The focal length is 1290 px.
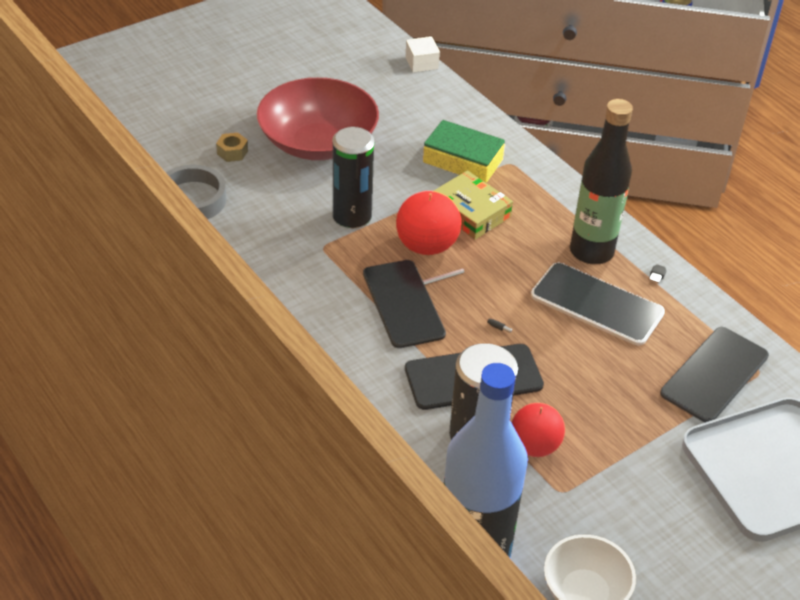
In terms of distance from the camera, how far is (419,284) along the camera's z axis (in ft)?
5.33

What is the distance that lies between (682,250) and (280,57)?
1.03m

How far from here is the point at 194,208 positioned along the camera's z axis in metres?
0.99

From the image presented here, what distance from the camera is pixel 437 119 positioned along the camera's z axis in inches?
74.19

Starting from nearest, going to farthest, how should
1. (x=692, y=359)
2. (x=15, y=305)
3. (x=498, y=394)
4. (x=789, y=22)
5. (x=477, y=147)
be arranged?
1. (x=498, y=394)
2. (x=692, y=359)
3. (x=15, y=305)
4. (x=477, y=147)
5. (x=789, y=22)

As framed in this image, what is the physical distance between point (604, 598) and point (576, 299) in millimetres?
430

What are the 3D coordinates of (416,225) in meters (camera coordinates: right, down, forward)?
(0.021, -0.094, 1.623)

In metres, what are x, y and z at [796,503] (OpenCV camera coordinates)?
(0.435, 0.223, 1.411)

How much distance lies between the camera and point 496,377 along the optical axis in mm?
1125

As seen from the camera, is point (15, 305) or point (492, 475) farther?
point (15, 305)

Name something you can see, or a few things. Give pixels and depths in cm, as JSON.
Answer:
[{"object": "can", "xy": [352, 177], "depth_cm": 163.9}]

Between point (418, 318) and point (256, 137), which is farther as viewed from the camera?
point (256, 137)

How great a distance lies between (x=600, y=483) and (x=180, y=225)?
2.118 ft

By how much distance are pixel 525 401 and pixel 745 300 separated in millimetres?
1151

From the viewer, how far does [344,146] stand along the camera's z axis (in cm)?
161.5

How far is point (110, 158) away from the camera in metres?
1.06

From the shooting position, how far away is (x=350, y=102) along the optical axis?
1.86 metres

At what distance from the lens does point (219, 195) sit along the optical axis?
5.604 ft
